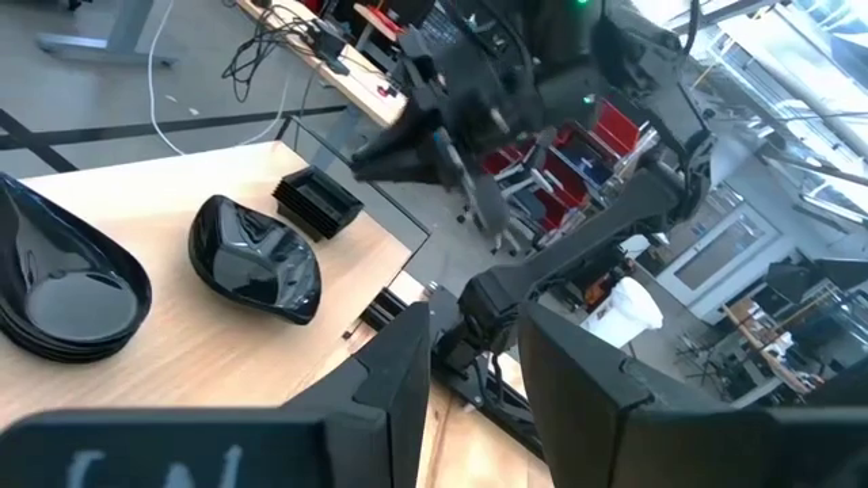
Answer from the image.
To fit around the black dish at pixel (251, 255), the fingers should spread 86 millimeters.
